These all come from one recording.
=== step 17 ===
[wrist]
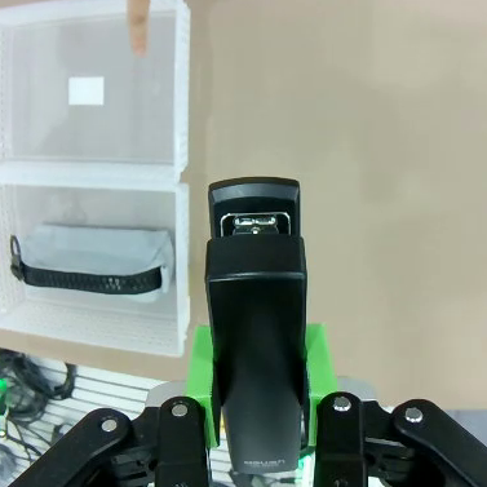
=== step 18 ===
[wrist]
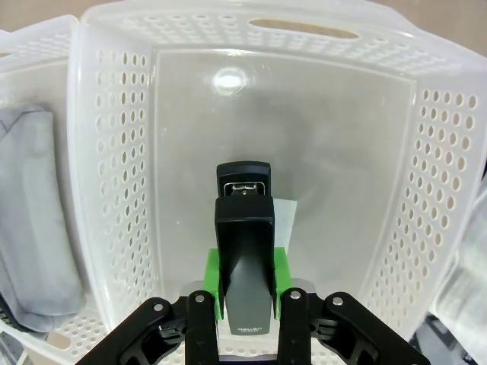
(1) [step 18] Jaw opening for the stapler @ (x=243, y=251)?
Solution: To grasp the stapler @ (x=243, y=251), the gripper must open about 1.0 in.
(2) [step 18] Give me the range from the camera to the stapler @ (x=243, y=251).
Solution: The photo places the stapler @ (x=243, y=251) at a depth of 4.8 in.
